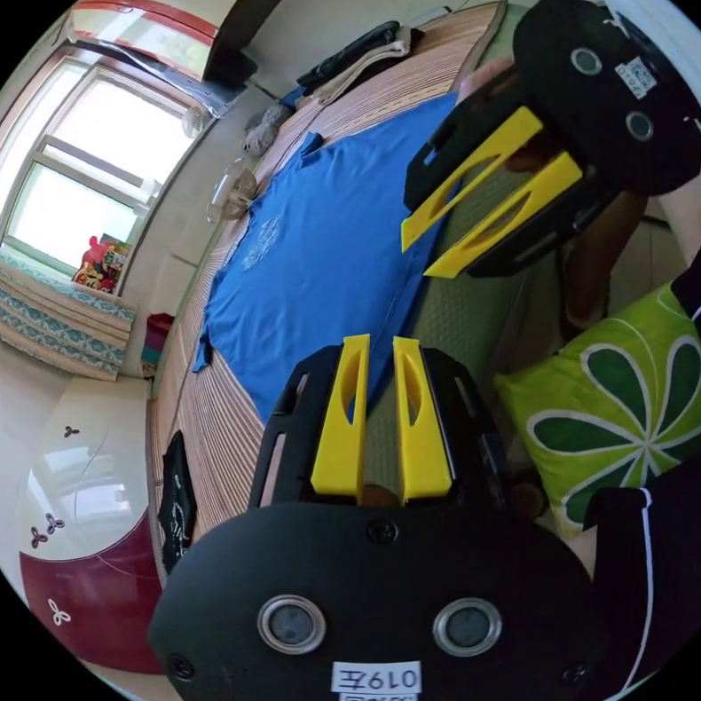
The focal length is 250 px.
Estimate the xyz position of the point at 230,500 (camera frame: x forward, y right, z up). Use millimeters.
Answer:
(440, -256, -313)

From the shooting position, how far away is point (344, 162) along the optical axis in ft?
1.625

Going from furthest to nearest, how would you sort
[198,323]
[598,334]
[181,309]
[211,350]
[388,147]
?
[181,309], [198,323], [211,350], [388,147], [598,334]

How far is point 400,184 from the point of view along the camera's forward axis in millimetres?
341

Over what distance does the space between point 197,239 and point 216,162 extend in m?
0.794

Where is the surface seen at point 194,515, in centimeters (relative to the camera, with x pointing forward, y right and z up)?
(58.5, -48.2, -49.8)

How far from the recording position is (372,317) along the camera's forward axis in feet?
1.051

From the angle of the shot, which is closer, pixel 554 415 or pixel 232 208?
pixel 554 415

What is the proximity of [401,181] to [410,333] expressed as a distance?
0.830 feet

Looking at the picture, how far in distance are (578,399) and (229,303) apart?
864mm

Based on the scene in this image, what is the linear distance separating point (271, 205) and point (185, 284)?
1.967 m

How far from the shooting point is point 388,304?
0.313 m

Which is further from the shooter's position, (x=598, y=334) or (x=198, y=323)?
(x=198, y=323)

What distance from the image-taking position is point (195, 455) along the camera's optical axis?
2.169 feet

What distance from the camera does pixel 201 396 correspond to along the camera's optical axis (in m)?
0.735

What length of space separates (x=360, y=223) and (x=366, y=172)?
0.467 feet

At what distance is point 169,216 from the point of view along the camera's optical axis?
1849mm

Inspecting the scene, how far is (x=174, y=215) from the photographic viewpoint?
1.870 m

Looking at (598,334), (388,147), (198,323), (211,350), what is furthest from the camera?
(198,323)

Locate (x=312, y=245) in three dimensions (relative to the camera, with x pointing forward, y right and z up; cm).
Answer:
(47.8, -7.9, 21.1)

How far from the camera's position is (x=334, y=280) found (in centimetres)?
39.4

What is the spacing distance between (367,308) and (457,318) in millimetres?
117

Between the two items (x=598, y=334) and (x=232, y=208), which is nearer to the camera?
(x=598, y=334)
